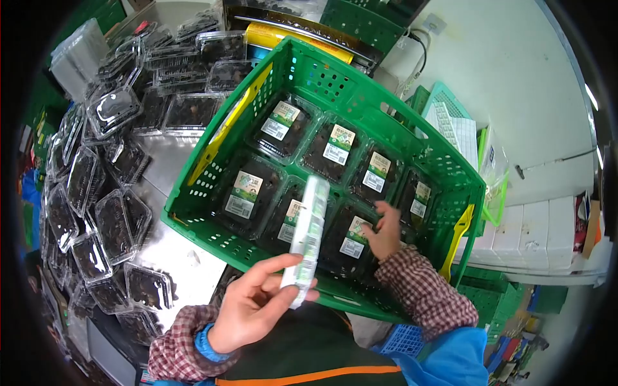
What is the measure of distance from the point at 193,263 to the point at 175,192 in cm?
28.3

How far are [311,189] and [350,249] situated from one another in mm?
241

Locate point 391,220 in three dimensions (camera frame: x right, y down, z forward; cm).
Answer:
(15.1, 6.0, 37.7)

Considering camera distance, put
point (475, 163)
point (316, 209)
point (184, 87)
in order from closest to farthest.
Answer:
1. point (316, 209)
2. point (184, 87)
3. point (475, 163)

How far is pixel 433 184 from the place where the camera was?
543 millimetres

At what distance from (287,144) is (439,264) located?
1.647 feet

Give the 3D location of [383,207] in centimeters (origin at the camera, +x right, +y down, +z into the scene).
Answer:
(14.1, 3.5, 39.9)

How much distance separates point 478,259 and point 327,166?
1.769 m

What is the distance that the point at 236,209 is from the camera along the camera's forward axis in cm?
38.8

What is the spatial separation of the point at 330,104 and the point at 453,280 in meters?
0.540

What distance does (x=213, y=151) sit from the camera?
0.993 feet

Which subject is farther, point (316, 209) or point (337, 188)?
point (337, 188)

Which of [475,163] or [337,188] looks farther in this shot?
[475,163]

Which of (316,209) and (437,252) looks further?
(437,252)

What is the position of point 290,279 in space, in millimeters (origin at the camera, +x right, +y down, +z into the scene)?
(-29, 96, 198)

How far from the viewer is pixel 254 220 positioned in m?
0.401

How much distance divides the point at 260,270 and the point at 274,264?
0.050 feet

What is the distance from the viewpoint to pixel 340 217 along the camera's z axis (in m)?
0.463

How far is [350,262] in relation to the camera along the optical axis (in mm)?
500

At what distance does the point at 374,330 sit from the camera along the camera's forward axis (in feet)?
4.106

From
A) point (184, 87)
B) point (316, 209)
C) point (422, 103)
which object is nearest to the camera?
point (316, 209)

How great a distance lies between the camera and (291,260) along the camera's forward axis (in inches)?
7.31

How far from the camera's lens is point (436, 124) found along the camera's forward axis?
600 millimetres
